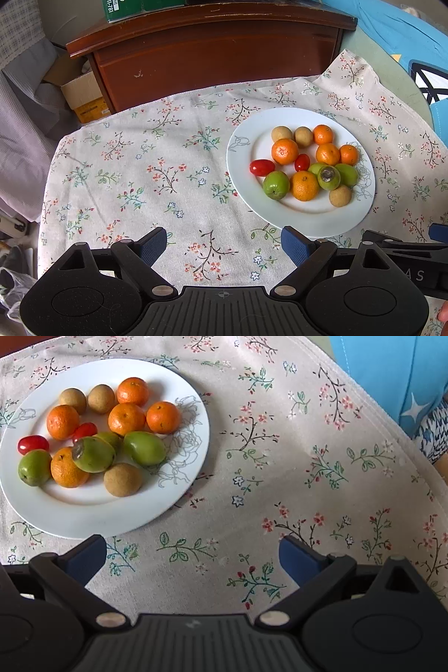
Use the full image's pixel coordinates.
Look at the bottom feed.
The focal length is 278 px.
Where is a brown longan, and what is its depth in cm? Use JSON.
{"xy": [123, 479], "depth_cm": 20.4}
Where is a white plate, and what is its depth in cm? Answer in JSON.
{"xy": [83, 516], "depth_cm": 19.9}
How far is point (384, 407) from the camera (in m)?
0.16
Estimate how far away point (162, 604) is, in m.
0.18
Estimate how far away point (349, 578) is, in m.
0.07
